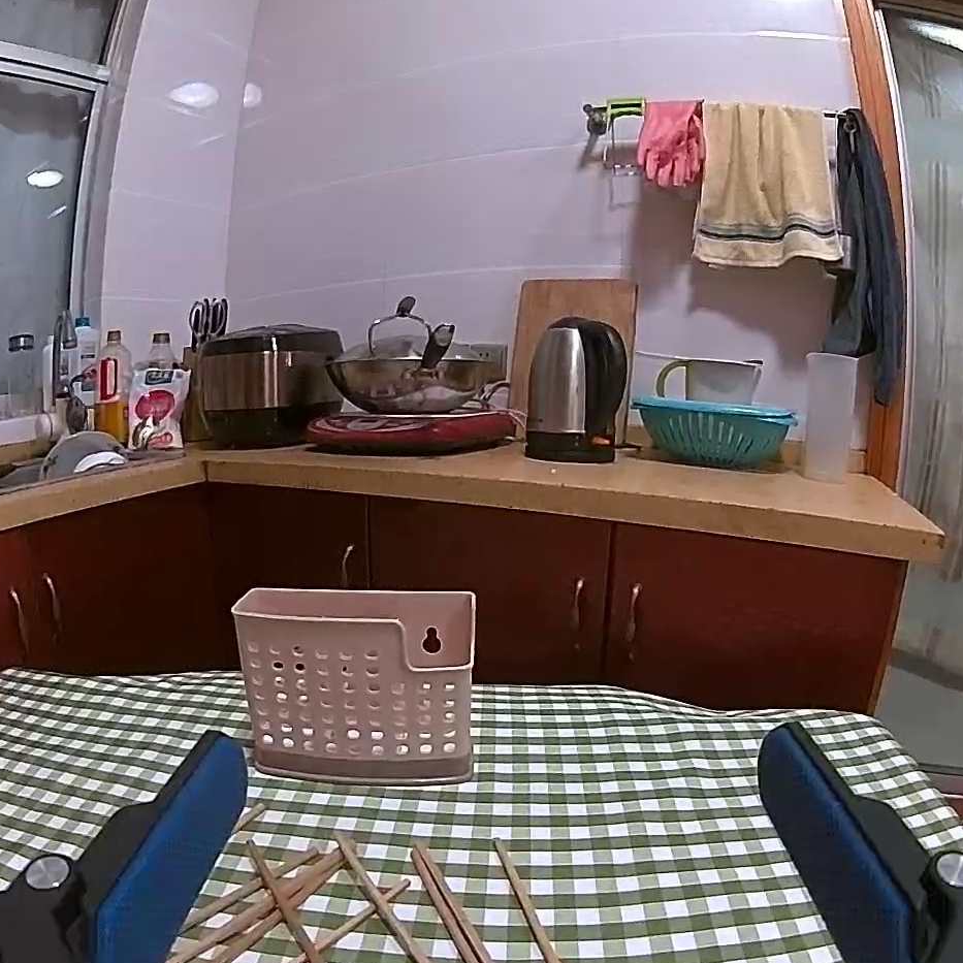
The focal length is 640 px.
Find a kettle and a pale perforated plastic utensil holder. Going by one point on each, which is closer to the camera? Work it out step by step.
Kettle: at (578, 368), depth ~ 95.7 cm
Pale perforated plastic utensil holder: at (349, 685), depth ~ 46.7 cm
Depths: 46.7 < 95.7
Answer: pale perforated plastic utensil holder
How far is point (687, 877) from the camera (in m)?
0.384
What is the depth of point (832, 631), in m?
0.700
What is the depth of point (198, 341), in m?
1.263
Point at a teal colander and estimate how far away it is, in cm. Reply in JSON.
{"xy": [704, 434], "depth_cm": 97.9}
